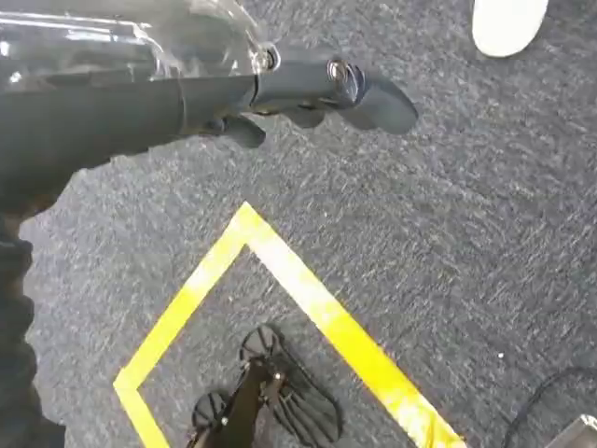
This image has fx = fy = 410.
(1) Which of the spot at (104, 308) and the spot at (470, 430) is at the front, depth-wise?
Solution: The nearer one is the spot at (470, 430).
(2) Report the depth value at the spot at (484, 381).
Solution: Estimated at 540 millimeters.
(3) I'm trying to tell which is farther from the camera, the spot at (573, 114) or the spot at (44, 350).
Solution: It would be the spot at (44, 350).
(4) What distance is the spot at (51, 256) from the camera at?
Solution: Its depth is about 1097 millimeters.
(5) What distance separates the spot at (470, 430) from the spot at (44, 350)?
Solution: Straight line: 1062 millimeters.
